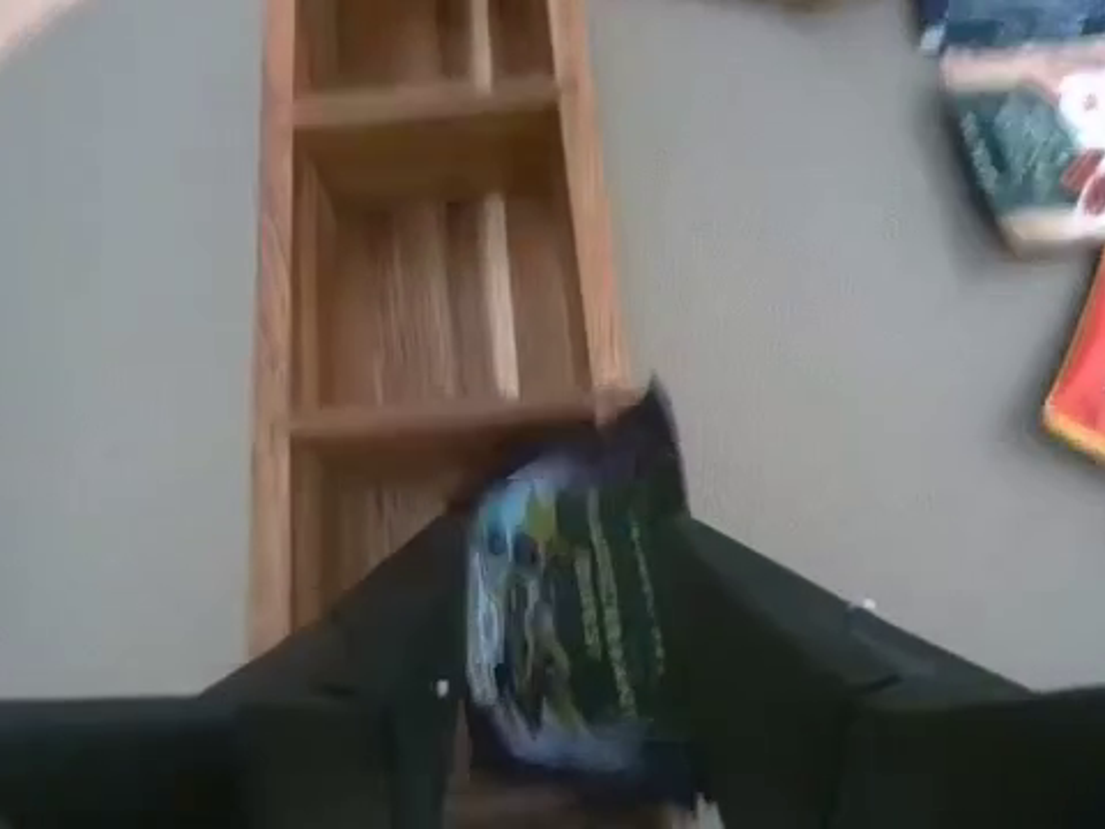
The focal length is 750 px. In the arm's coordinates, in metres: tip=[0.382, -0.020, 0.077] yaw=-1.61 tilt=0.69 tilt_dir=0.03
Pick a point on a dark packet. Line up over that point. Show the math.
Dark packet: at (574, 602)
Going straight down, the gripper lands at: (567, 567)
Offset right in the picture ≈ 0.001 m
Offset up in the picture ≈ -0.006 m
Picture right, in the arm's axes = (cos(yaw), sin(yaw)) = (cos(-1.61), sin(-1.61)) = (-0.039, -0.999)
Picture up, in the arm's axes = (-sin(yaw), cos(yaw)) = (0.999, -0.039)
Move = offset right · picture right + offset up · picture up = 0.001 · (-0.039, -0.999) + (-0.006) · (0.999, -0.039) = (-0.006, -0.001) m
Goal = tip + move = (0.382, -0.020) + (-0.006, -0.001) = (0.376, -0.021) m
Length of the move = √((-0.006)² + (-0.001)²) = 0.006 m
Lined up already (within 0.02 m)? 0.006 < 0.02, so yes
